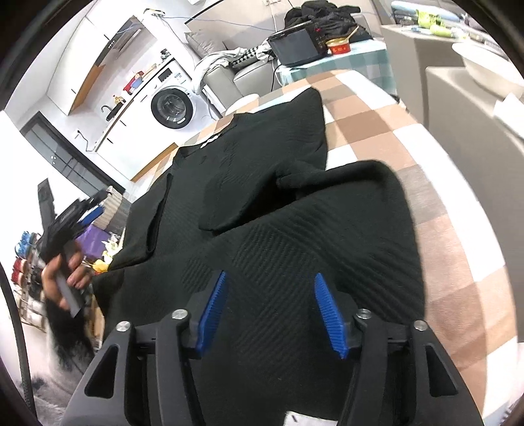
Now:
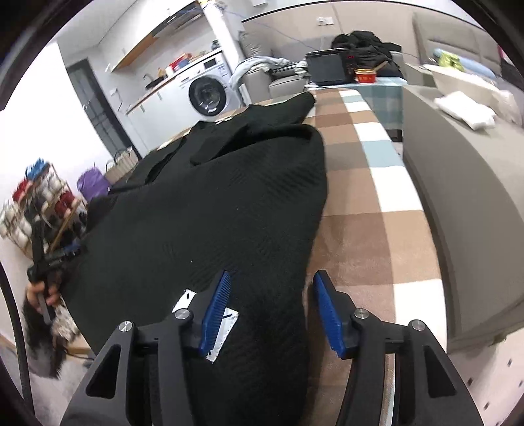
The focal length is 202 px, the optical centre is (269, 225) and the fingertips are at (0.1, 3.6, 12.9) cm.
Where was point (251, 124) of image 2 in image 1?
[282, 169]
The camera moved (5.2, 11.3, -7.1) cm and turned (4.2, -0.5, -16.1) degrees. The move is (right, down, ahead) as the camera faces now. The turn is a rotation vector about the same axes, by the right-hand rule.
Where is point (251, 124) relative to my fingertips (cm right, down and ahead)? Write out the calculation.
In image 1: (282, 169)
Lens distortion: too large to triangulate
Estimated depth: about 27.0 cm
Right of the camera: about -2.7 cm
Down from the camera: about -14.8 cm
Offset = (right, down, depth) - fingertips = (-2.7, -14.8, 27.0) - (0.1, 3.6, 12.9) = (-2.8, -18.4, 14.1) cm
If I closed now, would that point be between the fingertips? no
